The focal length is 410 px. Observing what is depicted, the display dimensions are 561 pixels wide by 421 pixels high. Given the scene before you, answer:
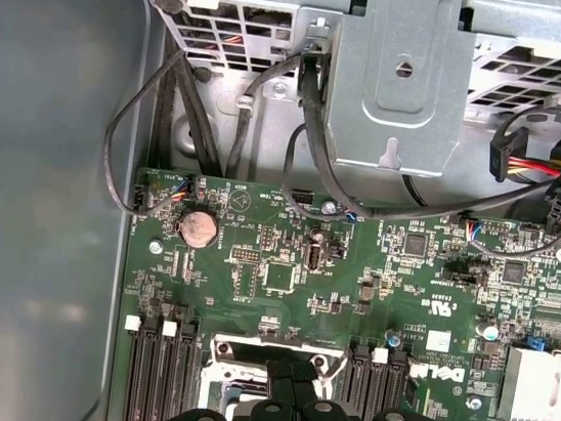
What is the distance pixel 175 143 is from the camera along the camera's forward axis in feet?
0.803

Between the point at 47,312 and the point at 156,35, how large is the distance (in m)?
0.160

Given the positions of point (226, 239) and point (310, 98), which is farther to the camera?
point (226, 239)

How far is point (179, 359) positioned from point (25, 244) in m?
0.124

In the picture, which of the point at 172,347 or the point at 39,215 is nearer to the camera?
the point at 39,215

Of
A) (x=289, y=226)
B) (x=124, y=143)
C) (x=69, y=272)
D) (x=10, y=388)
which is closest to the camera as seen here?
(x=10, y=388)

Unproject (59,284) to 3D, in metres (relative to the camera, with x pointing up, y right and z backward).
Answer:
(-0.030, -0.091, -0.161)

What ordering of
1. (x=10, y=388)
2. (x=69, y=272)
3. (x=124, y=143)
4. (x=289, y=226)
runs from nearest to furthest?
(x=10, y=388), (x=69, y=272), (x=124, y=143), (x=289, y=226)

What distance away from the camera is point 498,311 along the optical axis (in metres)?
0.234

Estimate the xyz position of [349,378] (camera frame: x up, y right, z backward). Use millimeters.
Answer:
(-96, 39, -229)

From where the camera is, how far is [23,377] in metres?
0.142

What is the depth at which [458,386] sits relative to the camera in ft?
0.770

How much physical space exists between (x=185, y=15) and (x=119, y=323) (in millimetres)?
168

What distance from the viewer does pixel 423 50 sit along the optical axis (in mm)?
147

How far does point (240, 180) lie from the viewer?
230mm

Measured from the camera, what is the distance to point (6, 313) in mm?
127

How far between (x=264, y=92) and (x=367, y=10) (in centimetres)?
10.2

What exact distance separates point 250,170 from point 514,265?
16.1cm

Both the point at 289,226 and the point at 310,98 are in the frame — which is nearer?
the point at 310,98

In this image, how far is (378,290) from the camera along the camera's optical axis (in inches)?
9.15

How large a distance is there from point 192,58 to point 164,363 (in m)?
0.172

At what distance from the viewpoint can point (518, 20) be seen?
151mm

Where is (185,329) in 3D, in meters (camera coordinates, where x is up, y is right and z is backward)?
(-0.063, -0.050, -0.212)
